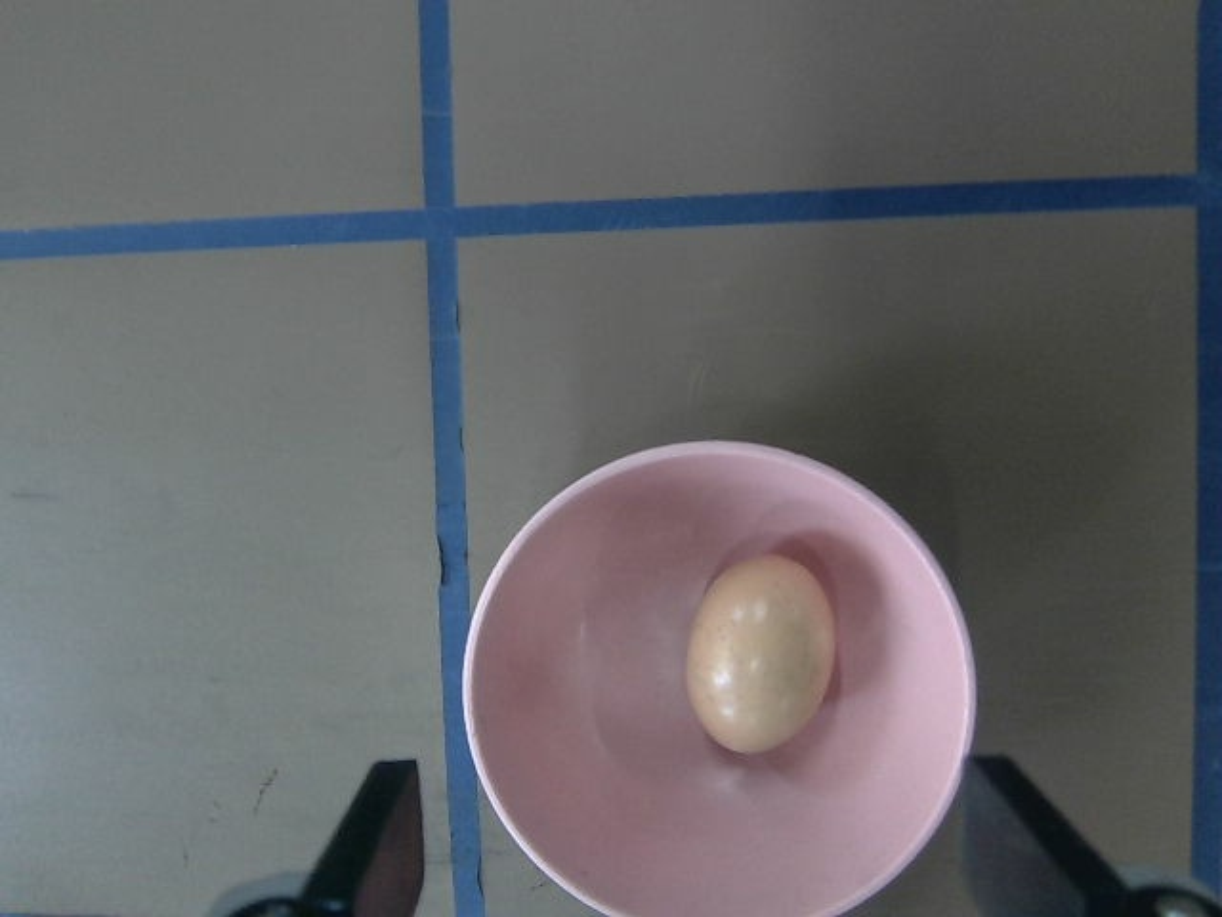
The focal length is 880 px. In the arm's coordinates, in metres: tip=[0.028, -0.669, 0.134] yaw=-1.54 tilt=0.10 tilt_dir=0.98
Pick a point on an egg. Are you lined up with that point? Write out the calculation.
Egg: pixel (760, 644)
Where the gripper would land: (685, 632)
Gap right in the picture ≈ 0.022 m
Gap up in the picture ≈ 0.001 m
Picture right, in the arm's axes = (cos(yaw), sin(yaw)) = (cos(-1.54), sin(-1.54)) = (0.031, -1.000)
Picture up, in the arm's axes = (-sin(yaw), cos(yaw)) = (1.000, 0.031)
Move = gap right · picture right + gap up · picture up = 0.022 · (0.031, -1.000) + 0.001 · (1.000, 0.031) = (0.002, -0.022) m
New position = tip + move = (0.028, -0.669) + (0.002, -0.022) = (0.030, -0.691) m
Distance to move = √(0.002² + (-0.022)²) = 0.022 m
Lined up (within 0.02 m)? 0.022 ≥ 0.02, so no
